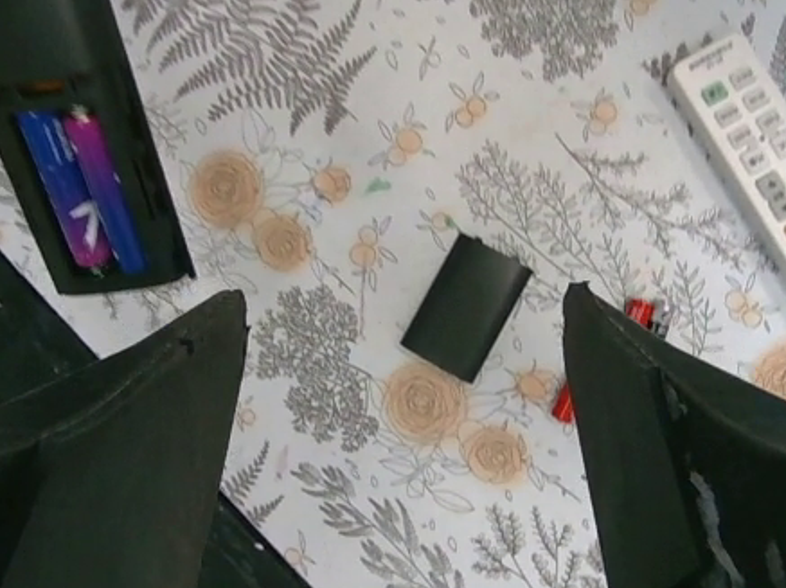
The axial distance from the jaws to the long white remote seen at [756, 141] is 13.9 centimetres.
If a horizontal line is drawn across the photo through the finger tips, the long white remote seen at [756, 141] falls above it.
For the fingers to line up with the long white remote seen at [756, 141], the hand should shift 14.9 centimetres right.
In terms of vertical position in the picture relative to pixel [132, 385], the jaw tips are further up.
